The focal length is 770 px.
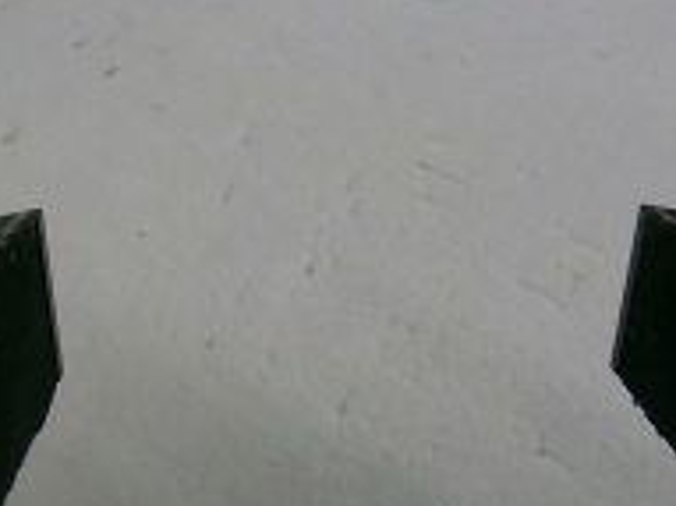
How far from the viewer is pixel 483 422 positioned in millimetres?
145

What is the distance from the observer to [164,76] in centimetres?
19.8

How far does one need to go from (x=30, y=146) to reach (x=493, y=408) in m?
0.120

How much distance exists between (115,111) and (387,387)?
0.097m

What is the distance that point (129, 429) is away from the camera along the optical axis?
0.447 ft

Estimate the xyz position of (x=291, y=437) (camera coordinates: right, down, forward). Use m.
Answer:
(-0.009, 0.034, 0.139)

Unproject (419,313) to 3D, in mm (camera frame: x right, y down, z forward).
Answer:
(16, 13, 160)

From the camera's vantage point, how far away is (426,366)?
152 millimetres

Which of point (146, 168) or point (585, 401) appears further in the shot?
point (146, 168)

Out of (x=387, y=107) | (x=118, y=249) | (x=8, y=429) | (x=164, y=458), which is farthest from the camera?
(x=387, y=107)

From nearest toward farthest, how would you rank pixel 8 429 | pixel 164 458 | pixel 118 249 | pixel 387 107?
pixel 8 429 < pixel 164 458 < pixel 118 249 < pixel 387 107

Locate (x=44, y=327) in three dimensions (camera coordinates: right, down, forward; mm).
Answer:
(-40, 10, 102)

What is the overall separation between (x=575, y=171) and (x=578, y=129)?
0.052 feet

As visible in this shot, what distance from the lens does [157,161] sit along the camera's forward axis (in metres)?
0.179

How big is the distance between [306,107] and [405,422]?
0.088 m

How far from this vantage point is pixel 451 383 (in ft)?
0.493

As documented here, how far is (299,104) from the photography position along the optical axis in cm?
19.7

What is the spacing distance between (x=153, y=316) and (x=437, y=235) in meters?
0.065

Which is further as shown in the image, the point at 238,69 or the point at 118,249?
the point at 238,69

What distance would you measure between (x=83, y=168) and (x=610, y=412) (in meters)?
0.124

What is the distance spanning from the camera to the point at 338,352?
15.2 cm

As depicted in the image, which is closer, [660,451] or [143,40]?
[660,451]

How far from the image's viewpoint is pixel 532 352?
0.157m
